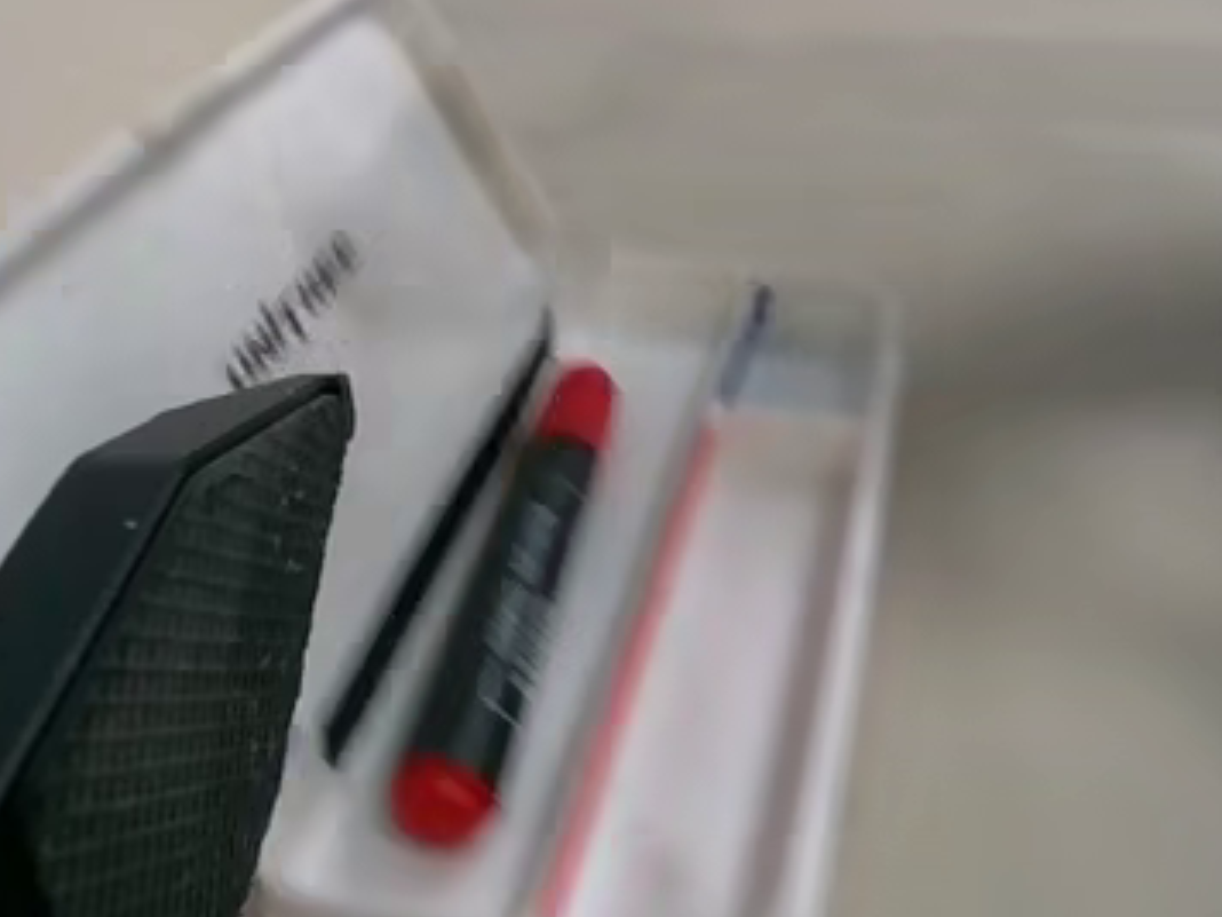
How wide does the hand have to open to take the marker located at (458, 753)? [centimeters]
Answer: about 1.6 centimeters
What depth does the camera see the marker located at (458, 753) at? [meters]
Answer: about 0.216 meters
